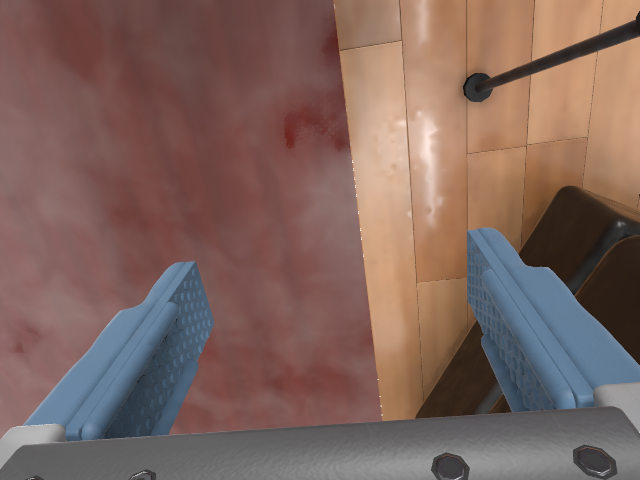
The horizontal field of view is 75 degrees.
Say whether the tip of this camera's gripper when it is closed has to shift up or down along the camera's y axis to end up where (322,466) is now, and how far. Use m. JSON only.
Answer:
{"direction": "down", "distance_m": 0.017}

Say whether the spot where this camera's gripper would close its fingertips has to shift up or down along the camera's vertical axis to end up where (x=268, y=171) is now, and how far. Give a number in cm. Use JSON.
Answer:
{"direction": "up", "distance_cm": 6.3}

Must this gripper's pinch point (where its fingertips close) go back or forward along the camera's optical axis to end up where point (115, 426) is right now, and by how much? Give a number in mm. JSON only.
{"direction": "back", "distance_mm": 56}

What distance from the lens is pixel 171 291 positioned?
13.3cm

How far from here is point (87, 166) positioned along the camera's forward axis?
0.990ft

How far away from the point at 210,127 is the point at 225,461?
10.10 inches

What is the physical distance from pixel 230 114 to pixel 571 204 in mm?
889

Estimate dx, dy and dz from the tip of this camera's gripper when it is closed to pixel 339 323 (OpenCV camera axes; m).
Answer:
(0.012, 0.055, 0.195)

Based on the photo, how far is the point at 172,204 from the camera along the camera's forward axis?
0.31 m

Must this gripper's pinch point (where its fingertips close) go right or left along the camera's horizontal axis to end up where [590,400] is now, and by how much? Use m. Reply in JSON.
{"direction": "right", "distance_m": 0.043}

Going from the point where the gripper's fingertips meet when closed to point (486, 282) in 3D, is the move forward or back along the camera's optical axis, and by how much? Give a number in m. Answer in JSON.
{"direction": "back", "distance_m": 0.038}

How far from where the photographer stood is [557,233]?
3.078ft

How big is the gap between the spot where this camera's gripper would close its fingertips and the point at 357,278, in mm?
179

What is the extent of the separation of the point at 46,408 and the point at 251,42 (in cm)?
23.4

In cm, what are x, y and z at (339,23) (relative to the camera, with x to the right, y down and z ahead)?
(4.3, -47.9, 93.1)

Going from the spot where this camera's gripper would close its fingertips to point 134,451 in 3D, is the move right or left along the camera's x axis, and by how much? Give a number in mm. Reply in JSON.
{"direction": "left", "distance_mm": 33}

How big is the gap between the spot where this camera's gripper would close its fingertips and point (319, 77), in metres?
0.17

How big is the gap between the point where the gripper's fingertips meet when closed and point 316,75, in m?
0.17

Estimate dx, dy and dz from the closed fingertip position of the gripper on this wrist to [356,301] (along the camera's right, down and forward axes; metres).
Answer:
(0.025, 0.035, 0.185)

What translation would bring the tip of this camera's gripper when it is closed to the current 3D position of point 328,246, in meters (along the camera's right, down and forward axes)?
(0.002, -0.009, 0.166)
